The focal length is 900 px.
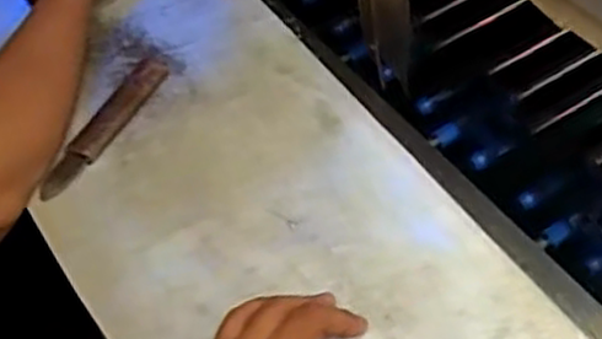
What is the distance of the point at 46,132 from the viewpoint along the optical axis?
73.2cm

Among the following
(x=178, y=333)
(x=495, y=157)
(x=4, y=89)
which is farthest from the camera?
(x=495, y=157)

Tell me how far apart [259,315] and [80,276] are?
0.157m

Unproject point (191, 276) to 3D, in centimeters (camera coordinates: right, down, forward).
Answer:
(-8.1, 7.9, 66.4)

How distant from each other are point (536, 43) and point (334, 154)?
272 millimetres

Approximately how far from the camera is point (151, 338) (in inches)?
24.81

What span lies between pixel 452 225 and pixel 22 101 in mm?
345

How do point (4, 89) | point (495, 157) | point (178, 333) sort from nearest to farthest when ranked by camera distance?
point (178, 333), point (4, 89), point (495, 157)

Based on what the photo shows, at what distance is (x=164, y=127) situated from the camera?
2.542 ft

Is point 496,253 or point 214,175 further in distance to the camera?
point 214,175

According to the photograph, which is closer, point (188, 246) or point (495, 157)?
point (188, 246)

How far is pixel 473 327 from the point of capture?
2.016 feet

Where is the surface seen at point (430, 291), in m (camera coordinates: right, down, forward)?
(0.093, 0.088, 0.641)

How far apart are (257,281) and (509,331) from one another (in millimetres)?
186

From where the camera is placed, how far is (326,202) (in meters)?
0.699

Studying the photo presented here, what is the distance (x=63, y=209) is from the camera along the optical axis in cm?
72.1

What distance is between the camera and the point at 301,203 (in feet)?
2.306

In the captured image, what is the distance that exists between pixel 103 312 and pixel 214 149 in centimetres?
17.0

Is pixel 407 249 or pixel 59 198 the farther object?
pixel 59 198

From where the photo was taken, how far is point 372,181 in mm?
703

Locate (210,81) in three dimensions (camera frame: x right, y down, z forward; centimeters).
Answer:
(-8.0, -7.8, 80.7)

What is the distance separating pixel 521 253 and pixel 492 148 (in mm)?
155

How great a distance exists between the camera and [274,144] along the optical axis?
29.34 inches
